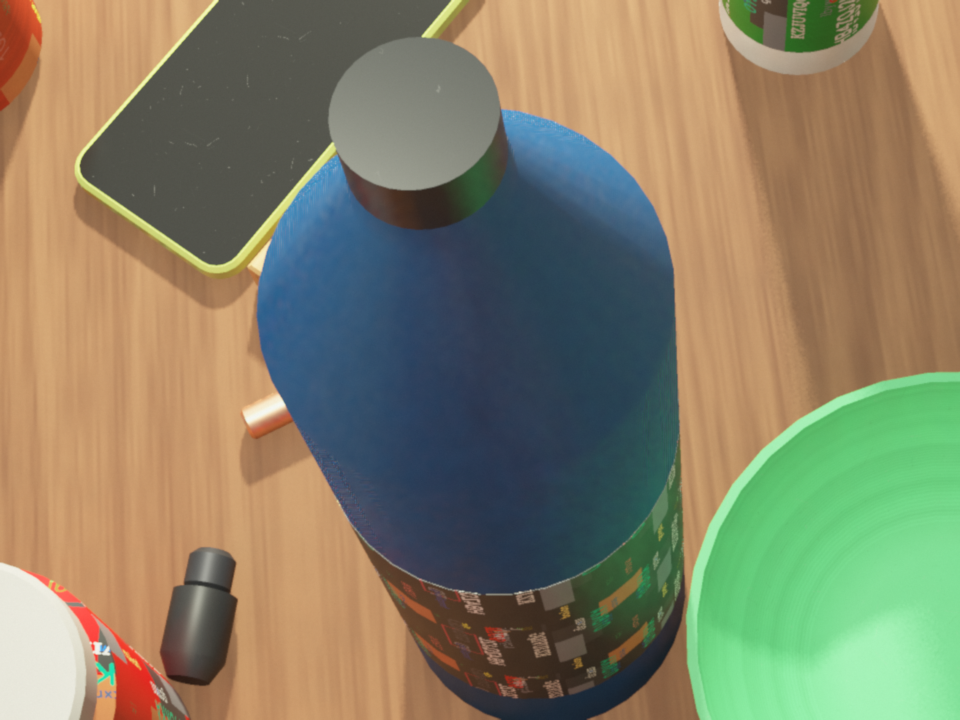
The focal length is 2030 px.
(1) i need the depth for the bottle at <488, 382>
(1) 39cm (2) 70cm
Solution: (1)
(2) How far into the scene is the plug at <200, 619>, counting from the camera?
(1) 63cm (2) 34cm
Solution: (1)
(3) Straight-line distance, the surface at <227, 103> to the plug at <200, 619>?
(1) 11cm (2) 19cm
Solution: (2)
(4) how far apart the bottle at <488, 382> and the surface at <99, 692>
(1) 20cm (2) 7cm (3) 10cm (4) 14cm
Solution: (1)
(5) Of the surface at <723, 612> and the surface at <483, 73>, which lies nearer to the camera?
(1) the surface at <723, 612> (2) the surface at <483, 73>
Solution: (2)
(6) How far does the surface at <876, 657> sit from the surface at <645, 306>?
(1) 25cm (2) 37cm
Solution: (1)
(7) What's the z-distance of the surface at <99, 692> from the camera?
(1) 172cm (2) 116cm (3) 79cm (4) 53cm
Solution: (4)
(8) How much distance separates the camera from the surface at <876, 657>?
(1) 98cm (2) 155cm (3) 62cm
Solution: (3)
